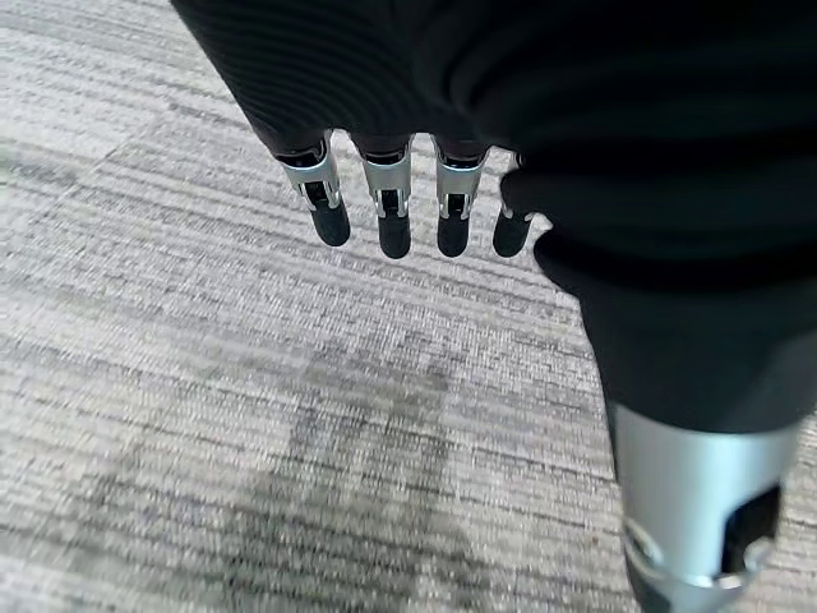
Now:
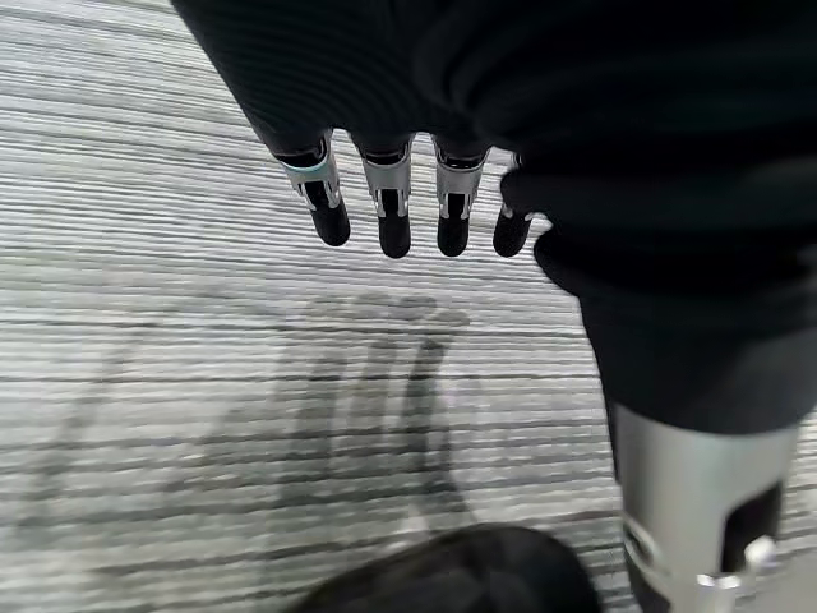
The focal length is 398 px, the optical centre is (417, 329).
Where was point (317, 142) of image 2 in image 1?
on the gripper
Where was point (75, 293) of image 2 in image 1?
[385, 404]
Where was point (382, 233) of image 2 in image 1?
on the gripper
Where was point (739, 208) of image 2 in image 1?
on the gripper
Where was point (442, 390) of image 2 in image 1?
hidden
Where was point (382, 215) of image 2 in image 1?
on the gripper
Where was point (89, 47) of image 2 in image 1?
hidden
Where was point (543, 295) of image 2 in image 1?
hidden
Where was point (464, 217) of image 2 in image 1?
on the gripper
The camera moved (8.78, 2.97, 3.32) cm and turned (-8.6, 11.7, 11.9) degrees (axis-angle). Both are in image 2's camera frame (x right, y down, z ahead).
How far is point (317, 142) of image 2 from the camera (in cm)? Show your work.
In image 1: it moves with the camera, so can't triangulate
Depth ≈ 10.5 cm
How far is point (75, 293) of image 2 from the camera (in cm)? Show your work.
In image 1: (385, 404)
Lens distortion: small
Corrected for the turn = (385, 404) rotated by (8.6, -11.7, -11.9) degrees = (313, 359)
Disparity in x = 313 - 75 = 238 px
Pixels from centre = 313 - 417 = -104 px
Depth = (focal length × move right - pixels from centre × move ahead) / disparity = (398 × 8.78 - (-104) × 3.32) / 238 = (3494.44 - (-345.28)) / 238 = 3839.72 / 238 = 16.1 cm
